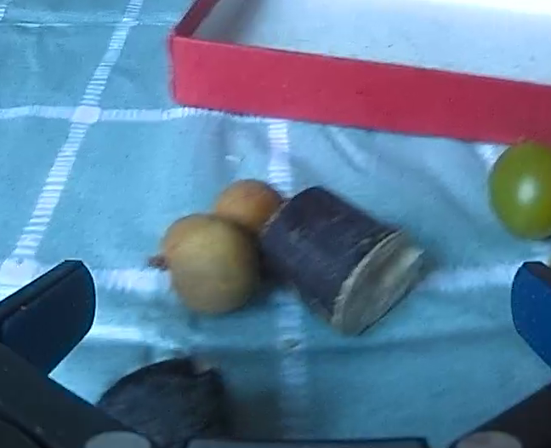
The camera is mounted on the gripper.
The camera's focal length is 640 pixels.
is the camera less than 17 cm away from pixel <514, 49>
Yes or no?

no

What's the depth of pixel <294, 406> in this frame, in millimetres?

160 mm

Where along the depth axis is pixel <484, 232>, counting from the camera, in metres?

0.215 m

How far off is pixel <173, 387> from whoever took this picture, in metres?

0.128 m

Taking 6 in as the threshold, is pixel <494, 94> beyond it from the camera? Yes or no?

yes

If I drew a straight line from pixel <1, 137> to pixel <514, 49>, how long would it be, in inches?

10.9 in

